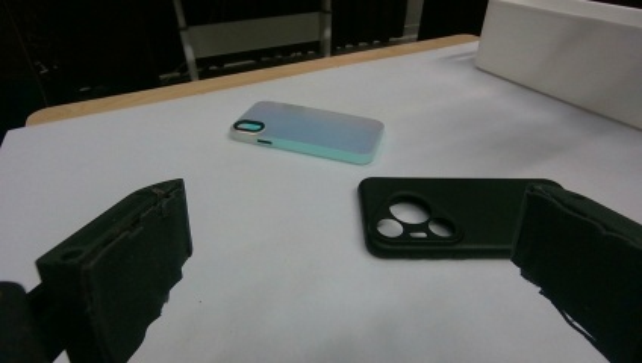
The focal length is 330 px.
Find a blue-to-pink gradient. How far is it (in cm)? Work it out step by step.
Pixel: (311, 132)
Edge pixels: (241, 117), (380, 145)
Size in the image = √((380 − 241)² + (145 − 117)²) = 142 px
Real size ≈ 14.5 cm
Distance = focal length × real size ÷ size in the image = 330 × 14.5 ÷ 142 = 33.7 cm
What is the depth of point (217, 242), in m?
0.225
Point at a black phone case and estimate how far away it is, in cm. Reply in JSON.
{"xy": [445, 217], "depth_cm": 23.0}
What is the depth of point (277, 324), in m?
0.180
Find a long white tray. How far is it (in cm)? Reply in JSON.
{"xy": [568, 52], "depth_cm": 37.9}
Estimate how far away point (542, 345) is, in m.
0.172
